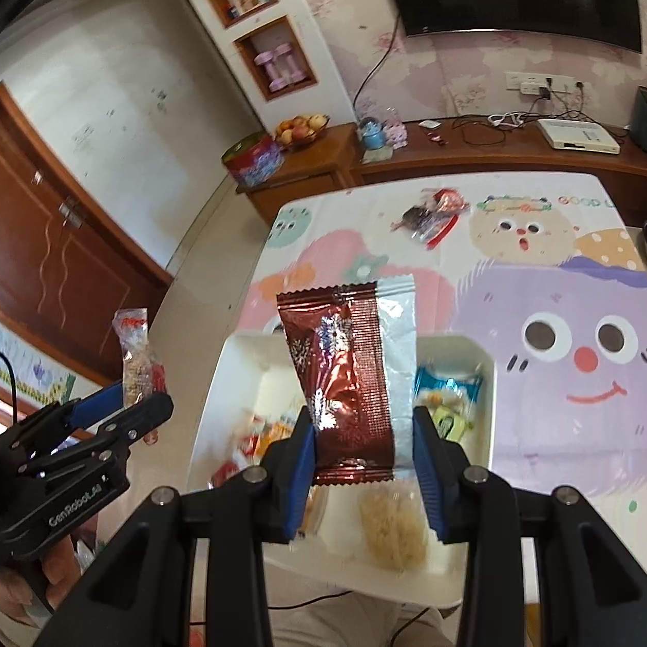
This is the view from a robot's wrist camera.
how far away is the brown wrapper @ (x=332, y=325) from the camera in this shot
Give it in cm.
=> About 11.0 cm
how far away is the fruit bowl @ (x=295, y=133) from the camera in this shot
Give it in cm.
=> About 110.6 cm
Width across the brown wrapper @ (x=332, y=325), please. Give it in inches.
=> About 1.2 in
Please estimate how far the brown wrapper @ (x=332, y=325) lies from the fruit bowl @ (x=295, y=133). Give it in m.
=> About 1.330 m
